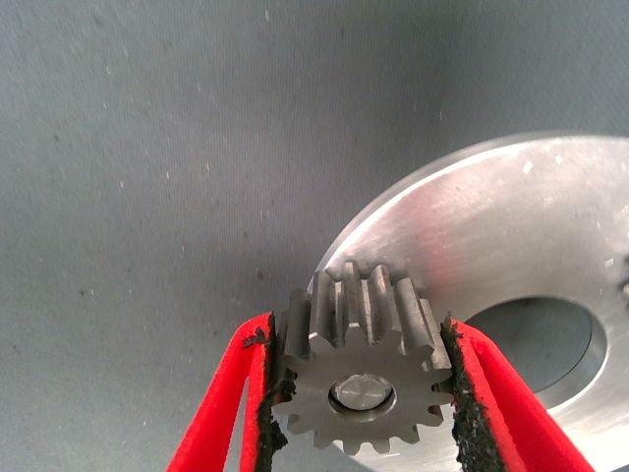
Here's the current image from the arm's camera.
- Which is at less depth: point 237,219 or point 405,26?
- point 405,26
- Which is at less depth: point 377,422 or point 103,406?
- point 377,422
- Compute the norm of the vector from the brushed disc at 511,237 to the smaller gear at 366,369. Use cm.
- 5.1 cm
